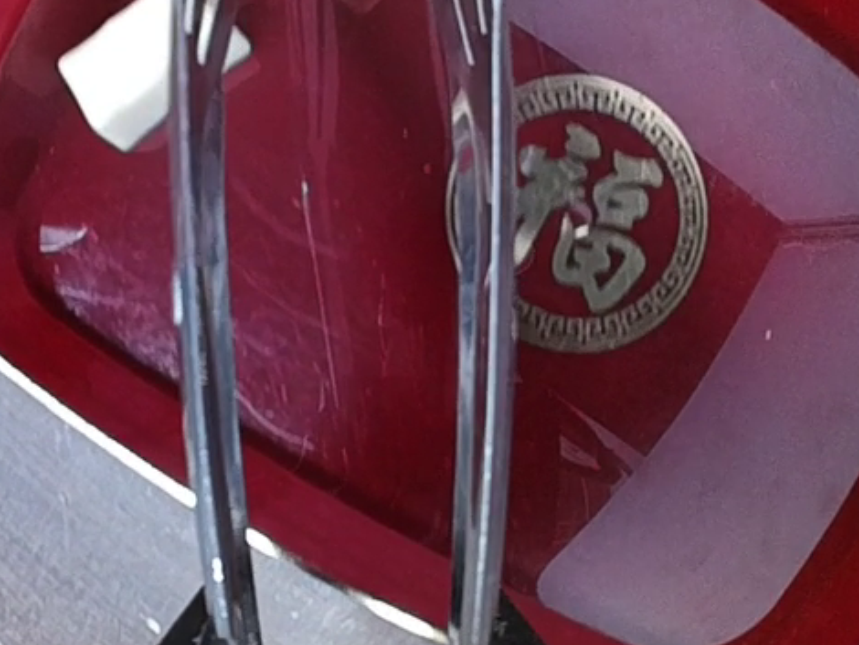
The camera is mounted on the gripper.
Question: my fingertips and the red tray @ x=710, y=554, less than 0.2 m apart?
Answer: yes

